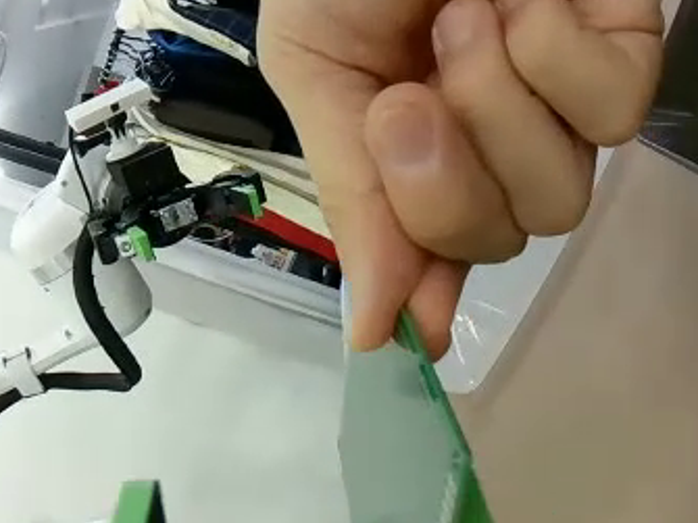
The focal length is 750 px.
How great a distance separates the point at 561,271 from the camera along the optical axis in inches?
21.21

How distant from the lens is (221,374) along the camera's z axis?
179.3cm

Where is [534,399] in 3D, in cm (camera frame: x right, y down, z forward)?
(13.0, 9.4, 50.9)

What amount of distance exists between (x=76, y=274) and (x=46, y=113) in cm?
484.9

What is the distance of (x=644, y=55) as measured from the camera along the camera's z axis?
0.546ft

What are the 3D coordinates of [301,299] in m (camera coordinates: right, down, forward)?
(-0.133, 0.104, 2.098)

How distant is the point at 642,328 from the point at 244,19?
1377 mm

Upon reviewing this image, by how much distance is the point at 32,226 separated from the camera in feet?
2.324

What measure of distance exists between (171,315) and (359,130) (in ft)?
5.315

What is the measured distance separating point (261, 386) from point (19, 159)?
3.046ft

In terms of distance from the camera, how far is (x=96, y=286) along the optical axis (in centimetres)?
71.7

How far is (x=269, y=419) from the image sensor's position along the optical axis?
183.7 cm

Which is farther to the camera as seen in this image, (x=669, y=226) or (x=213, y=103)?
(x=213, y=103)

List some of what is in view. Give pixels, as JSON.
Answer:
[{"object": "thin square green circuit board", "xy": [401, 509]}]

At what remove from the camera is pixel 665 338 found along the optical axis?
393mm

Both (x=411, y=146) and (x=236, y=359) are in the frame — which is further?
(x=236, y=359)

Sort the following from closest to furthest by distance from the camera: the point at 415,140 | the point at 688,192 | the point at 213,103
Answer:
the point at 415,140 → the point at 688,192 → the point at 213,103

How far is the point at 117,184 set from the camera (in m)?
0.637
